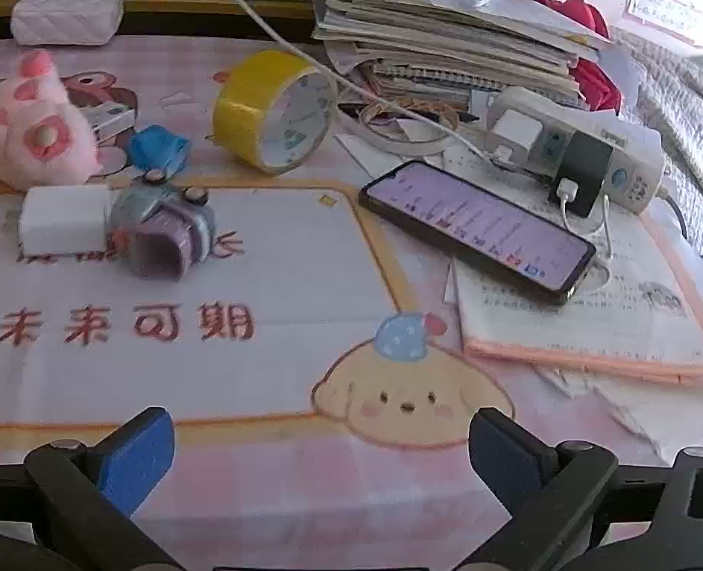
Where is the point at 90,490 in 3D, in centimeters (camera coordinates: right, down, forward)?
(-3.8, 3.1, 7.2)

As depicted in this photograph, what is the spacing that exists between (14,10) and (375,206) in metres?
0.463

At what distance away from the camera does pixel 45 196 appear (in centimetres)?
28.1

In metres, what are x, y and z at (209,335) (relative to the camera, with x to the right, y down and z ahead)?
(-0.070, 0.025, 0.268)

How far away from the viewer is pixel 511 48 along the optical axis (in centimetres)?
49.0

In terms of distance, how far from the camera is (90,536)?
6.1cm

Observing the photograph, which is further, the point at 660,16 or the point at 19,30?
the point at 660,16

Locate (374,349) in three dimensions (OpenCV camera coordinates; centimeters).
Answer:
(1.2, 3.3, 28.4)

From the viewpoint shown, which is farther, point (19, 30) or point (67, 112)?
point (19, 30)

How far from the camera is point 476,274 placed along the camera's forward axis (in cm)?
34.4

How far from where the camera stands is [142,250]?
0.898 ft

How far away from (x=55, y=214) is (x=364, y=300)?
0.180 m

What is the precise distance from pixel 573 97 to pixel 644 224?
0.168 metres

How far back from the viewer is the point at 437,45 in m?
0.494

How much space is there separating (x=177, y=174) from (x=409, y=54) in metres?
0.270

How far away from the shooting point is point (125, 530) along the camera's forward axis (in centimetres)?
6.4

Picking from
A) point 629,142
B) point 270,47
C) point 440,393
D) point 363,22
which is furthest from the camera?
point 270,47

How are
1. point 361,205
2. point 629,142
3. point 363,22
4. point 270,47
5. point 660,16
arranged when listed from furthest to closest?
point 660,16, point 270,47, point 363,22, point 629,142, point 361,205

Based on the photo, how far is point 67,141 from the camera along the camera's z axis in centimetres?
29.0

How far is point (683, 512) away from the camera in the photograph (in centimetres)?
6.5

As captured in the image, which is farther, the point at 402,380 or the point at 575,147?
the point at 575,147

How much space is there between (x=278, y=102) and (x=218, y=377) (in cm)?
19.1

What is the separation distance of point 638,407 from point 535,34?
36.4 cm
